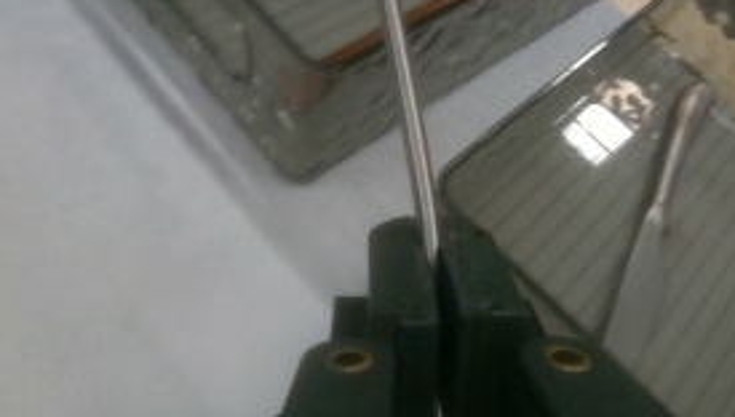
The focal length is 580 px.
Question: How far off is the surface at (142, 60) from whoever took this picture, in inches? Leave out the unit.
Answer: 10.2

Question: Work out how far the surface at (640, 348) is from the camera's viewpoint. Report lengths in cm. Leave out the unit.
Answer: 24.9

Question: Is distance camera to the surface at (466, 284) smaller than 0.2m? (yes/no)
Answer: Yes.

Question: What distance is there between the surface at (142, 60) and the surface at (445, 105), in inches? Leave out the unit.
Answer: 5.5

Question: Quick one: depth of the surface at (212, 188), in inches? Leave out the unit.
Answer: 9.4

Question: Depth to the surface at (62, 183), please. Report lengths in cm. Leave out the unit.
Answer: 22.5

